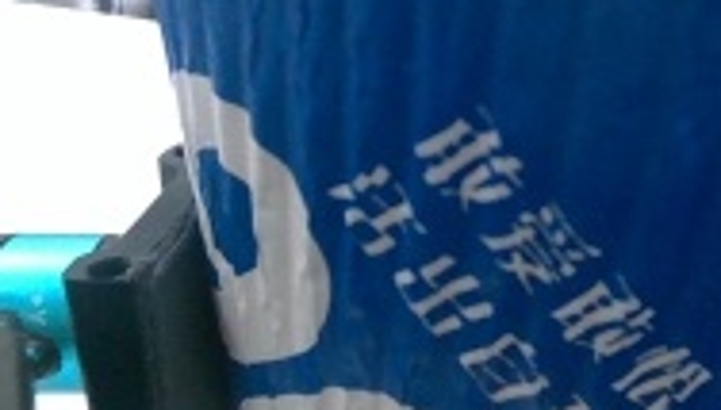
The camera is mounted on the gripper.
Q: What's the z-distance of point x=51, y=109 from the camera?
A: About 41.6 centimetres.
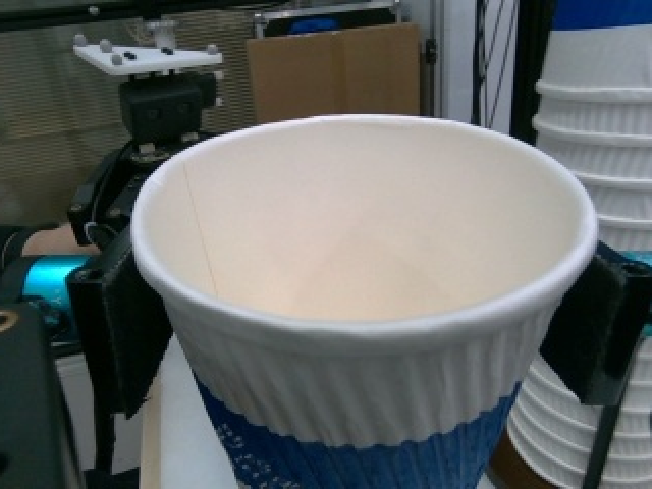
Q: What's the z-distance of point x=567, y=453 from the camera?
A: About 21.8 centimetres.
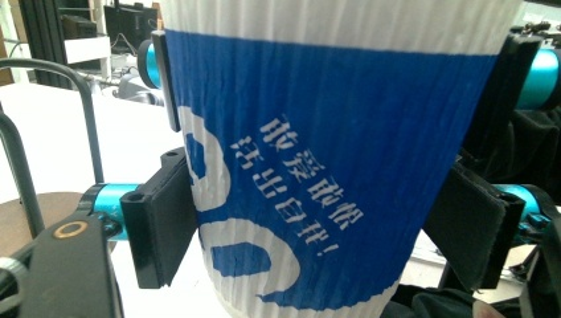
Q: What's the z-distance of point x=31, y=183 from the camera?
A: About 15.4 centimetres.
